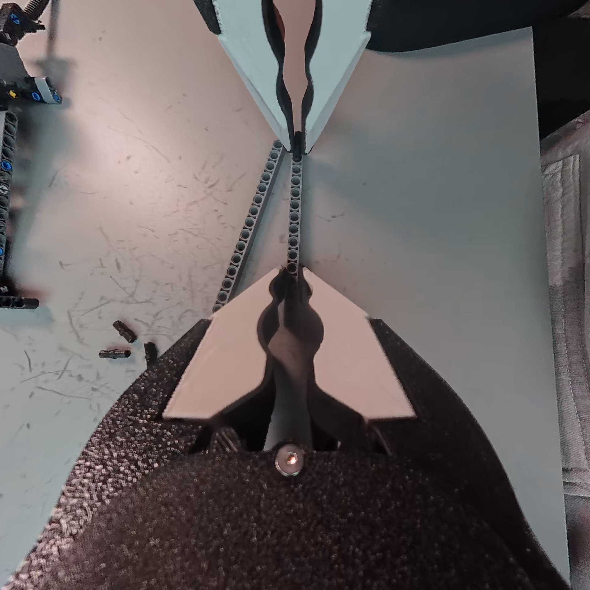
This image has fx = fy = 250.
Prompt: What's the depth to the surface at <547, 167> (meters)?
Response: Somewhere near 0.162 meters.

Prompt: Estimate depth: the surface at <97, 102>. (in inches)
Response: Estimated at 7.5 inches.

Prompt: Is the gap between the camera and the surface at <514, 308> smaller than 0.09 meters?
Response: No.

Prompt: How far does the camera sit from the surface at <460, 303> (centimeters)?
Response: The camera is 14.5 centimeters from the surface at <460, 303>.

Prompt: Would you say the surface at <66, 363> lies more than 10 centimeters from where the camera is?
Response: Yes.

